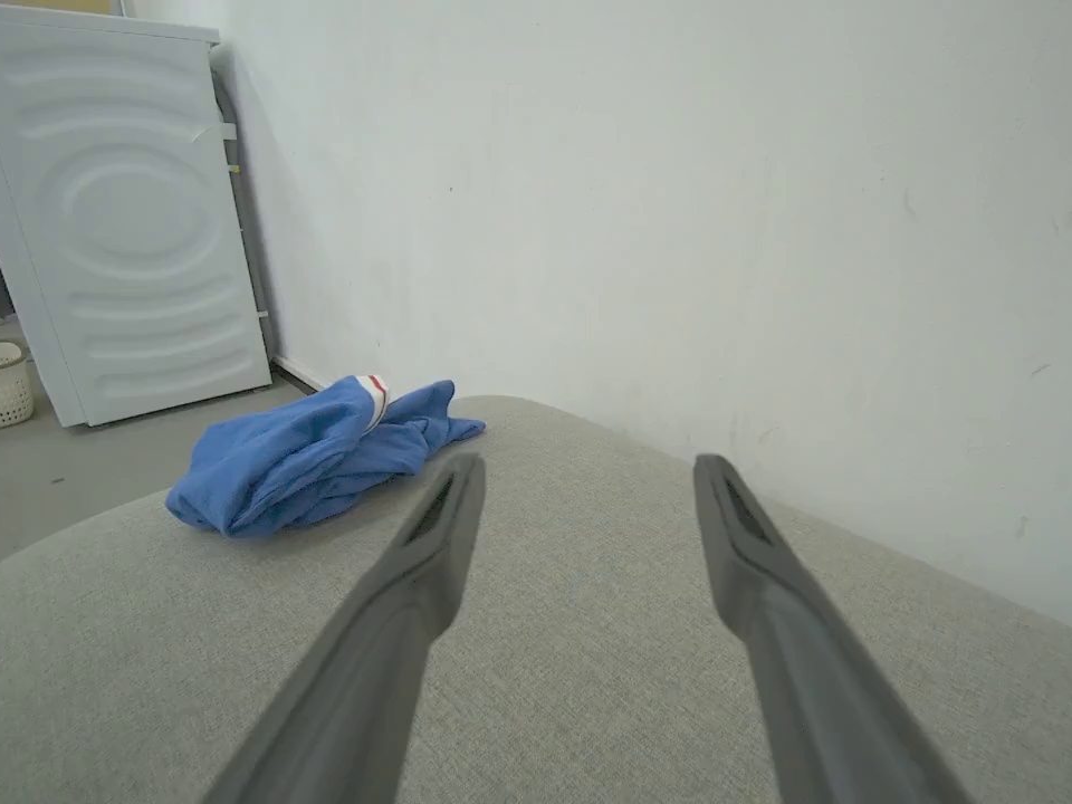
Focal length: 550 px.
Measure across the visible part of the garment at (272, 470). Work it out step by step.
Physical size ≈ 21.4 cm
Edges: (168, 508), (449, 407)
Apparent size = √((449 − 168)² + (508 − 407)²) = 299 px
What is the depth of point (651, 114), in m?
0.554
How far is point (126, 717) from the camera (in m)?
0.245
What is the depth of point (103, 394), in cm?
129.4
